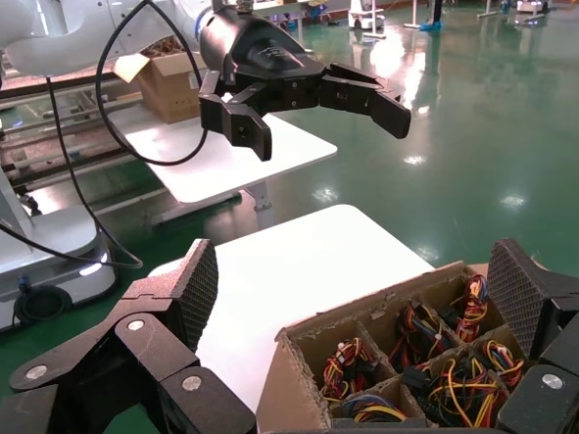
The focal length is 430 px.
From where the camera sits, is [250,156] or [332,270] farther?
[250,156]

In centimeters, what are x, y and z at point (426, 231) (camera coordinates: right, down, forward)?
(72.8, 7.8, 221.1)

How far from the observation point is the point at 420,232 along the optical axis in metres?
2.206

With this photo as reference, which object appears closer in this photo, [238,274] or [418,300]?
[418,300]

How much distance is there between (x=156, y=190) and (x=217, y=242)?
685 millimetres

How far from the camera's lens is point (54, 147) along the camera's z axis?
243.8cm

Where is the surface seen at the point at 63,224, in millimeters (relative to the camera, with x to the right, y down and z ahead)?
(-1042, 38, 2058)

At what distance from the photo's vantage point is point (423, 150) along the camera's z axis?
301.4 centimetres

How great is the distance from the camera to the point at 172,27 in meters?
0.528

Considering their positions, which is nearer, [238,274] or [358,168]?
[238,274]

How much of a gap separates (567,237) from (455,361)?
2007 millimetres

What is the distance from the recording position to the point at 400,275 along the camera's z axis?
950 mm

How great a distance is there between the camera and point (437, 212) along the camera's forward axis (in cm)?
234.7

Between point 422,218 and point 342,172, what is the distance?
742 millimetres

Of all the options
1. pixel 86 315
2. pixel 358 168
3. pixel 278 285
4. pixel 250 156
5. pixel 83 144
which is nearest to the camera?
pixel 278 285

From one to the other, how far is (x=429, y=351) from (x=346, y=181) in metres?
2.342

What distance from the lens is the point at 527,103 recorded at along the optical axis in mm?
3544

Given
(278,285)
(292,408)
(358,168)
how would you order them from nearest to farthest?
(292,408)
(278,285)
(358,168)

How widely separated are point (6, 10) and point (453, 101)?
12.534ft

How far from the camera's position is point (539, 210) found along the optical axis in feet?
7.334

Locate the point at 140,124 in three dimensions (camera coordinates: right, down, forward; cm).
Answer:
(-68.1, -42.4, 204.0)

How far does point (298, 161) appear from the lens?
1.517 metres

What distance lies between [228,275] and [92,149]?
1.703 meters
